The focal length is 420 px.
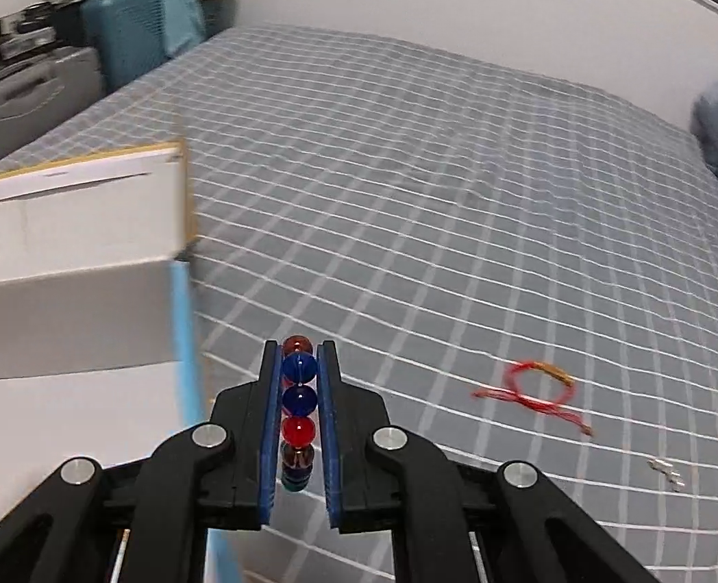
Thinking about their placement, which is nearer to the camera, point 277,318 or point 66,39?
point 277,318

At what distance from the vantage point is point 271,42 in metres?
0.971

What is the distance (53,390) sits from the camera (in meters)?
0.291

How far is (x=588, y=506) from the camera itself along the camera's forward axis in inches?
10.91

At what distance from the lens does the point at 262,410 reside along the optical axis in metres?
0.085

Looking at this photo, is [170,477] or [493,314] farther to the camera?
[493,314]

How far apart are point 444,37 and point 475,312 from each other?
0.873 metres

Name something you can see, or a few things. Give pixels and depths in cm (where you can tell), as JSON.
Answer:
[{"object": "red string bracelet", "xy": [533, 392]}, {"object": "box", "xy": [19, 313], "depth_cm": 24.2}, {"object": "grey checked bedsheet", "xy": [430, 217], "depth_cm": 54.8}, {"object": "multicolour bead bracelet", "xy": [298, 412]}]

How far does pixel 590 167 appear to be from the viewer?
0.708m

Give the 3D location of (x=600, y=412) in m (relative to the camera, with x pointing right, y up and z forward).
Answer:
(0.233, -0.118, 0.345)

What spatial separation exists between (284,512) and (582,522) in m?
0.258

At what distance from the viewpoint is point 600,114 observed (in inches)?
32.35

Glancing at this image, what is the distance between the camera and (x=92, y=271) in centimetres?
24.3

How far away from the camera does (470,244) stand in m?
0.516

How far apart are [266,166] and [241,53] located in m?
0.556

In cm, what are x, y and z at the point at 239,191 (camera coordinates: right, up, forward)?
(-16.1, 13.5, 54.6)

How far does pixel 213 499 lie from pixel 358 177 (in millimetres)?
582

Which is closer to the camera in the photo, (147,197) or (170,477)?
(170,477)
